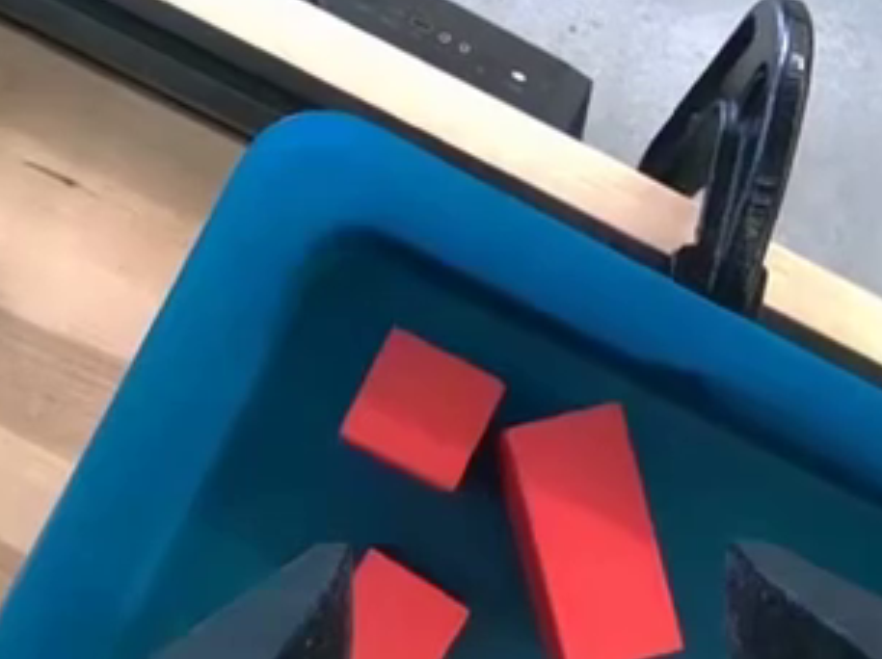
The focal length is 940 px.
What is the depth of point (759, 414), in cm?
24.3
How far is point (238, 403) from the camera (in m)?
0.249
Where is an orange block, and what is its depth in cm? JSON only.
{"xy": [406, 617], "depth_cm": 23.3}
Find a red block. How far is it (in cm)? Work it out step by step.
Pixel: (568, 458)
Edges: (524, 558), (650, 525)
Apparent span = sqrt((650 - 524)**2 + (558 - 525)**2) = 130 px
True span ~ 3.1 cm
Distance = focal length * true span / apparent span = 940 * 3.1 / 130 = 22.4 cm
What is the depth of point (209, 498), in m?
0.248
